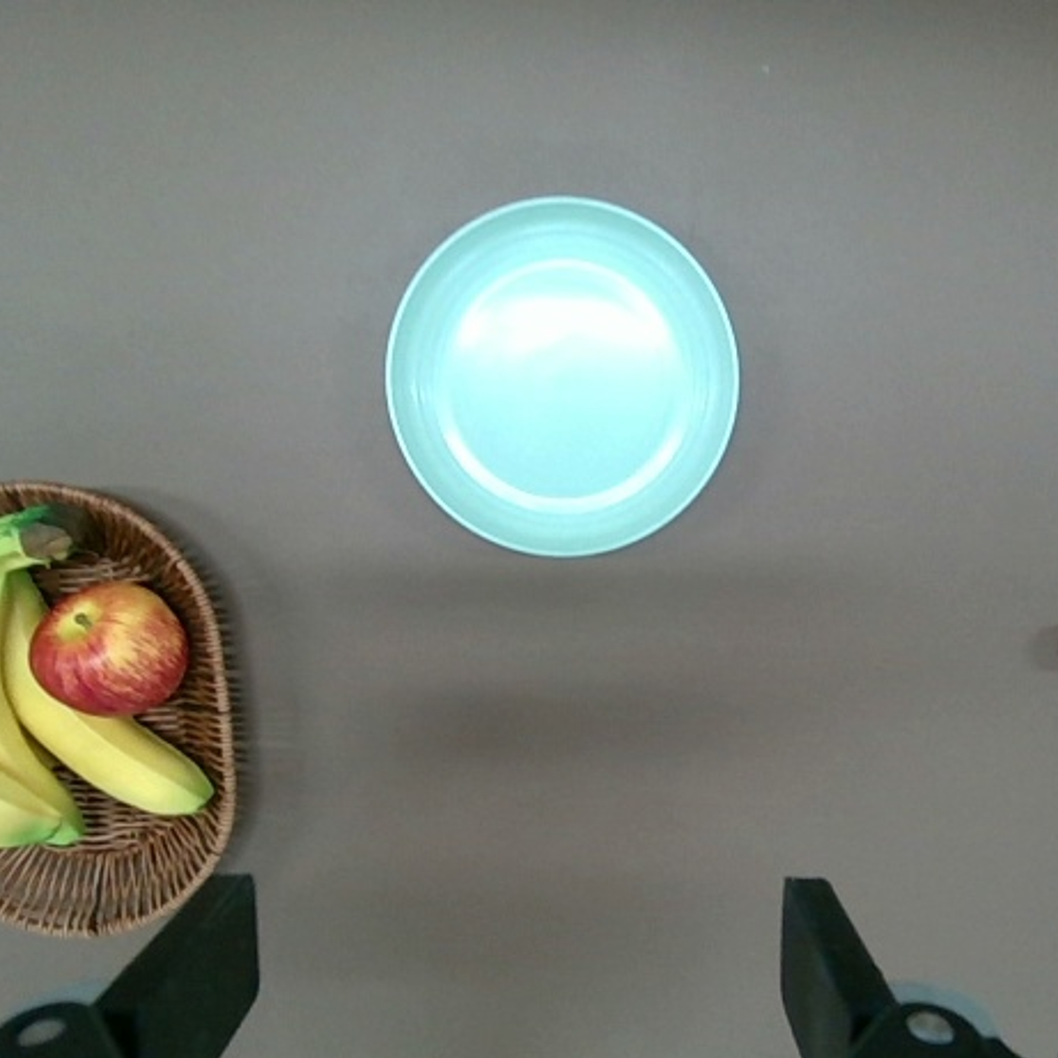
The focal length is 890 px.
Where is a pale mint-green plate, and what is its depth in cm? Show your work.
Position in the image: (563, 361)
Edge pixels: (562, 198), (562, 556)
Size in pixels = 556 − 198 = 358 px
Real size ≈ 20.1 cm
Depth = focal length × real size ÷ size in pixels = 890 × 20.1 ÷ 358 = 50.0 cm
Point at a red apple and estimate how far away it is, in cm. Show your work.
Position in the image: (109, 652)
Edge pixels: (109, 584), (109, 714)
Size in pixels = 714 − 584 = 130 px
Real size ≈ 7.2 cm
Depth = focal length × real size ÷ size in pixels = 890 × 7.2 ÷ 130 = 49.3 cm
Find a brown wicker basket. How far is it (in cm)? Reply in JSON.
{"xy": [129, 873], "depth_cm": 55.8}
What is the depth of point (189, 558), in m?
0.540
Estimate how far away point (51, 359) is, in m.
0.520
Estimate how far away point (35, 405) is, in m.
0.524
